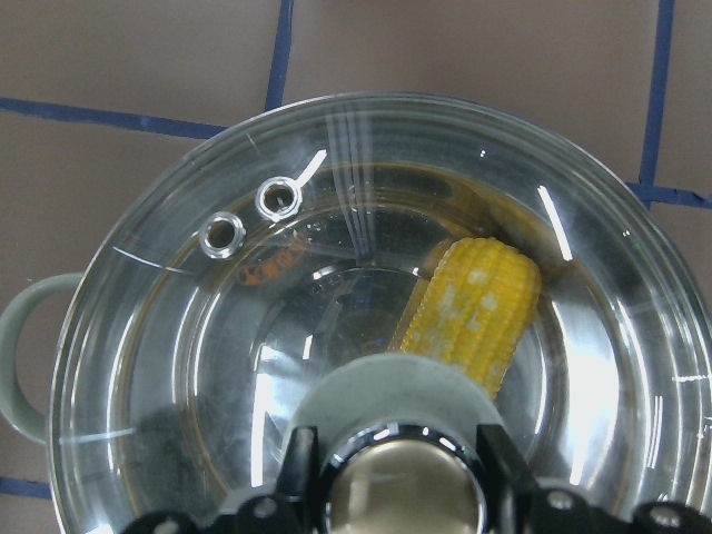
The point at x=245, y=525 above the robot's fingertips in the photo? No.
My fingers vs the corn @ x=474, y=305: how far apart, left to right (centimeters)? 4.0 centimeters right, more or less.
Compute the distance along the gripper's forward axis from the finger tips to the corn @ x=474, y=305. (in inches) Roughly 3.0 inches.
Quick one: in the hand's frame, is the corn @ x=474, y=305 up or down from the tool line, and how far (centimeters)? You'd move 3.2 centimeters up.
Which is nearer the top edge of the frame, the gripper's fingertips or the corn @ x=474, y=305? The corn @ x=474, y=305 is closer to the top edge than the gripper's fingertips.
